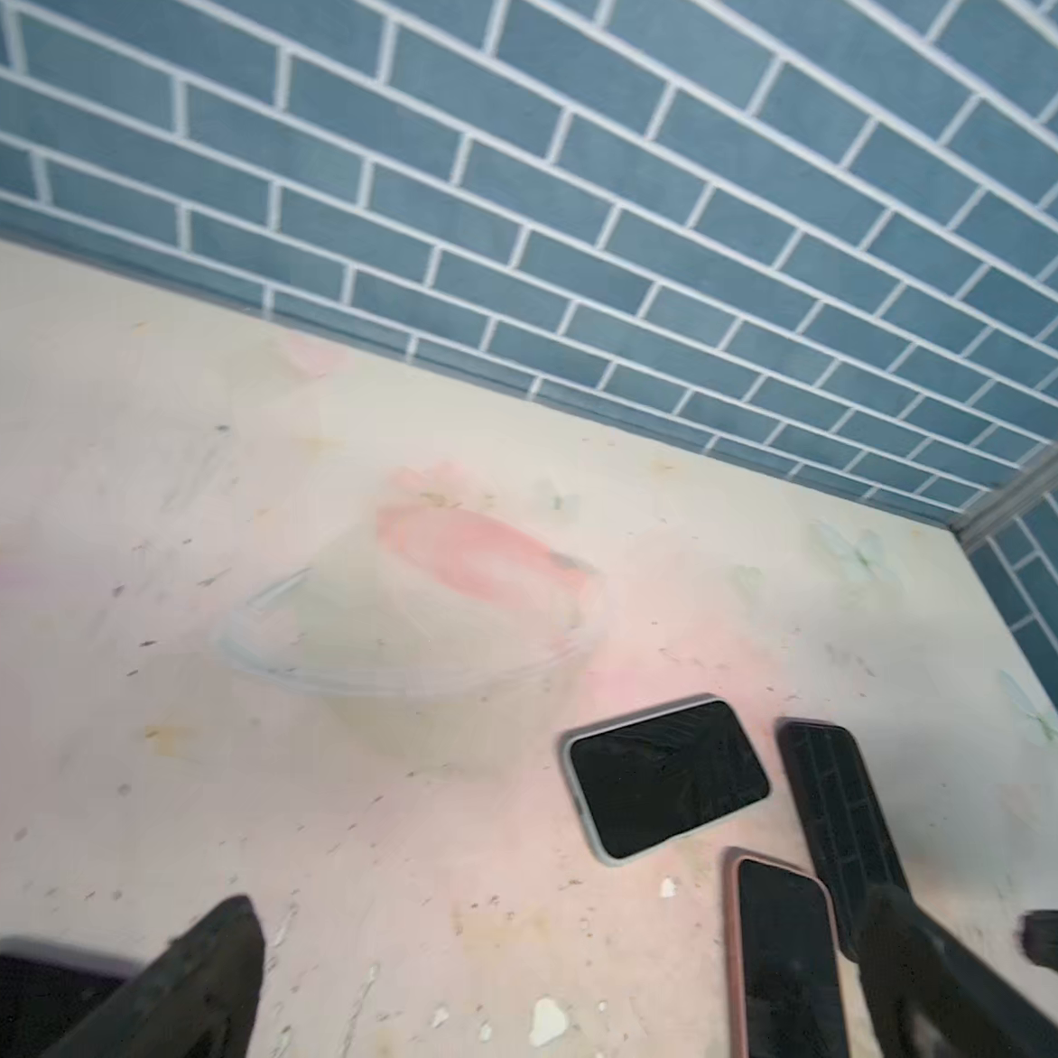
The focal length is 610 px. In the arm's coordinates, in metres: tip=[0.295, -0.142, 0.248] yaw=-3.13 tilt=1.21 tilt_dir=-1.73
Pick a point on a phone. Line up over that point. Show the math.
Phone: pixel (665, 770)
Where the gripper would land: (312, 1055)
Error right in the image: about 0.186 m
Error up in the image: about 0.140 m
Image right, in the arm's axes = (cos(yaw), sin(yaw)) = (cos(-3.13), sin(-3.13)) = (-1.000, -0.012)
Image up, in the arm's axes = (-sin(yaw), cos(yaw)) = (0.012, -1.000)
Move = error right * image right + error up * image up = 0.186 * (-1.000, -0.012) + 0.140 * (0.012, -1.000) = (-0.184, -0.142) m
New position = tip + move = (0.295, -0.142) + (-0.184, -0.142) = (0.111, -0.284) m
Distance to move = sqrt((-0.184)^2 + (-0.142)^2) = 0.232 m
Lined up before the move (within 0.02 m)? 0.232 >= 0.02, so no
